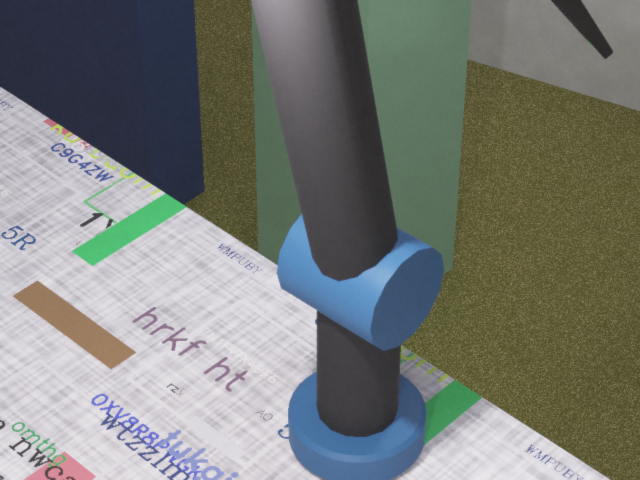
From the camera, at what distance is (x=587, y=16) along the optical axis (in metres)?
1.355

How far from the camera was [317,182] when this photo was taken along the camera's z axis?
1144mm

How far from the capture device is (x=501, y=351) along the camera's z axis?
2794 mm

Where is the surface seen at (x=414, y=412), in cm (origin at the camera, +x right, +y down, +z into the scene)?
(7.7, 14.0, 136.0)

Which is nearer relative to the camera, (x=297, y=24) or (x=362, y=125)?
(x=297, y=24)

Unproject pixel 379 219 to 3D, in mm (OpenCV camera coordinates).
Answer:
(42, -15, 1187)

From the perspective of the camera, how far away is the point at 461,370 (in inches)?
108.65

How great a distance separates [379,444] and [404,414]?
39mm

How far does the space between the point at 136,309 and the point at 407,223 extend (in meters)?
1.295

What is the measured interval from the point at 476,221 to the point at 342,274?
1.852 m

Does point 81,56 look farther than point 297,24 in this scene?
Yes

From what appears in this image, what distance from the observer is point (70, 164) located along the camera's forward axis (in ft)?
5.465

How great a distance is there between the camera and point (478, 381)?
8.991 feet

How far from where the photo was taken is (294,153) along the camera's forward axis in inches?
44.67

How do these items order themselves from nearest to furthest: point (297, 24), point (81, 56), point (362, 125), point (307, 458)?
point (297, 24) → point (362, 125) → point (307, 458) → point (81, 56)

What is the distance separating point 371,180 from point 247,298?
0.386m

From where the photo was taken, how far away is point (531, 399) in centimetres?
271.0

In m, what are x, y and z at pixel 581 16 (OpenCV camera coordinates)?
(0.212, -0.181, 1.352)

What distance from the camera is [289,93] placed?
3.556ft

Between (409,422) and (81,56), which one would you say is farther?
(81,56)

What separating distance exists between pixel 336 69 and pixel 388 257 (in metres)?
0.199

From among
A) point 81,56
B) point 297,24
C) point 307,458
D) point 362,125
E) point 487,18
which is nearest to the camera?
point 297,24

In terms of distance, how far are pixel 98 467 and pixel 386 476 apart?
23.5cm
